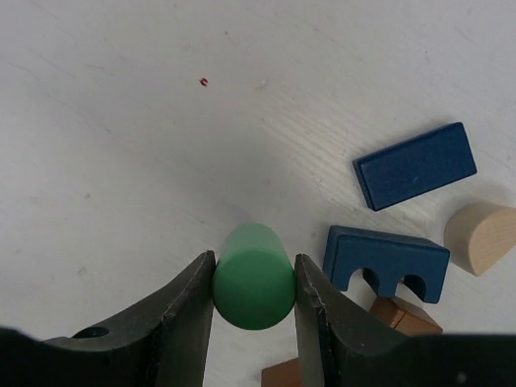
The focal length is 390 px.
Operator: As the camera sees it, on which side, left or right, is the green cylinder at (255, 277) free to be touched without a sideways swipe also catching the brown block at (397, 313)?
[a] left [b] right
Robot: a
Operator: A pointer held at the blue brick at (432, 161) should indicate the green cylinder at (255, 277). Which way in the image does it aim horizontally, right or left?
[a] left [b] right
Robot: a
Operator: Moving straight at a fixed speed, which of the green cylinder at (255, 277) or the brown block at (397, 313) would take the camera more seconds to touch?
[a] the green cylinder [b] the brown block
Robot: b
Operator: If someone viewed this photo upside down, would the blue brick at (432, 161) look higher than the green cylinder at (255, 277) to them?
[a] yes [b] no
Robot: b
